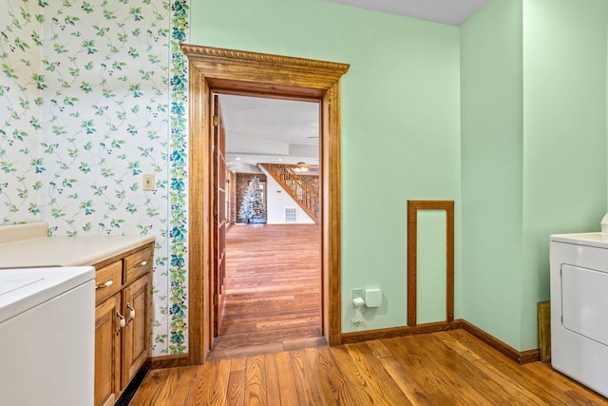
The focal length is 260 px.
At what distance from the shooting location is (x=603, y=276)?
4.48 ft

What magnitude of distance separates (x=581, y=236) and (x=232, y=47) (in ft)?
8.12

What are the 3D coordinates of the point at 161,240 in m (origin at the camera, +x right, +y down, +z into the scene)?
(-0.89, 0.23, 1.65)

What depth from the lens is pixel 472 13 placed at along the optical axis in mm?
1989

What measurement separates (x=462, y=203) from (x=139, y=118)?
2399 mm

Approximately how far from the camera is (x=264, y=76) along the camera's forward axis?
69.9 inches

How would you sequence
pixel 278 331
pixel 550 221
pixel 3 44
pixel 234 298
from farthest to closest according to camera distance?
pixel 234 298
pixel 278 331
pixel 550 221
pixel 3 44

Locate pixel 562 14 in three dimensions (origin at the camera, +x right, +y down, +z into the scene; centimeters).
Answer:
(167, -121, 170)

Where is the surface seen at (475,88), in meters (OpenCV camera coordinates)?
(1.29, -0.86, 1.99)

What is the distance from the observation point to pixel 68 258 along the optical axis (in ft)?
3.31

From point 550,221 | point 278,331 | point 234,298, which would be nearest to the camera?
point 550,221

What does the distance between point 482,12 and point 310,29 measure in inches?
49.7

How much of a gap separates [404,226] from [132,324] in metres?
1.85

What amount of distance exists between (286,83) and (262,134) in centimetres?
396

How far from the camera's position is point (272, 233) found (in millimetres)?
7676

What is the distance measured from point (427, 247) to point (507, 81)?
1.26 m

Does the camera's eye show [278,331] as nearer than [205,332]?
No

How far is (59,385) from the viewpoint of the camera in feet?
2.30

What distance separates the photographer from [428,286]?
207 cm

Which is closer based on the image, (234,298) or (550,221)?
(550,221)

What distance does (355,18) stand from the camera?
76.0 inches

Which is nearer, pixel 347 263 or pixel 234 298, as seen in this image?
pixel 347 263

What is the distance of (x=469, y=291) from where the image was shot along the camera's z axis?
2064mm
